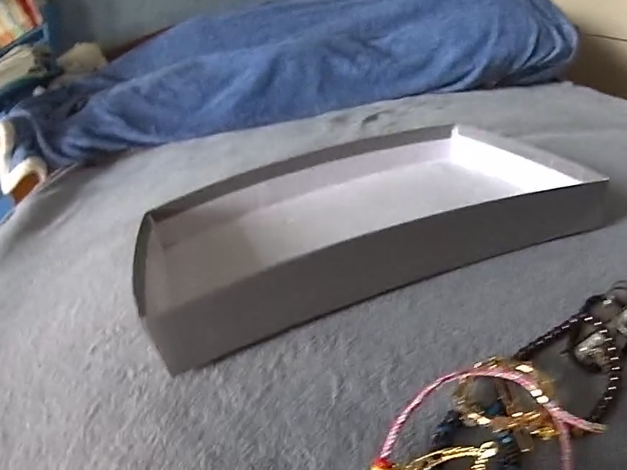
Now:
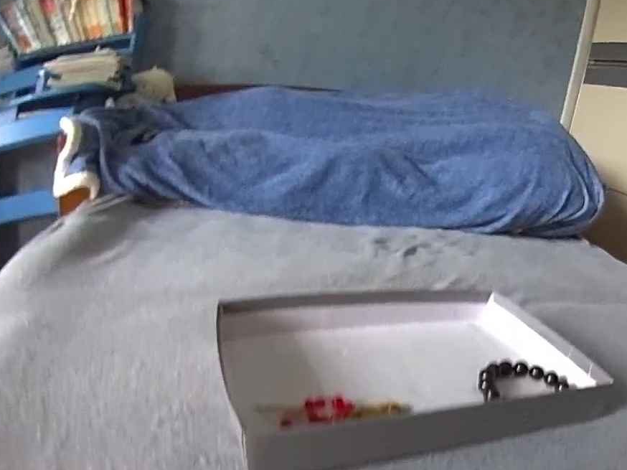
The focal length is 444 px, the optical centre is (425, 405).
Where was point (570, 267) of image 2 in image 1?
[552, 104]
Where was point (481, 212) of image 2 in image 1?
[446, 70]
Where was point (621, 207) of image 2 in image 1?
[600, 49]
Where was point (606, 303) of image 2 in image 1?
[598, 129]
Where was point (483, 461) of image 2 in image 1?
[455, 292]
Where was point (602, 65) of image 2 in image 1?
out of view
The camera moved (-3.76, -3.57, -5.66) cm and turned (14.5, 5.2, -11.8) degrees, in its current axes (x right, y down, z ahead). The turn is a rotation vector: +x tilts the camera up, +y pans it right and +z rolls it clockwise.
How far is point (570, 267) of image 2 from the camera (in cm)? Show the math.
In image 1: (552, 104)
Lens distortion: too large to triangulate
Estimated depth: about 85.3 cm
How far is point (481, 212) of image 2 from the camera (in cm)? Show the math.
In image 1: (446, 70)
Lens distortion: too large to triangulate
Estimated depth: about 98.6 cm
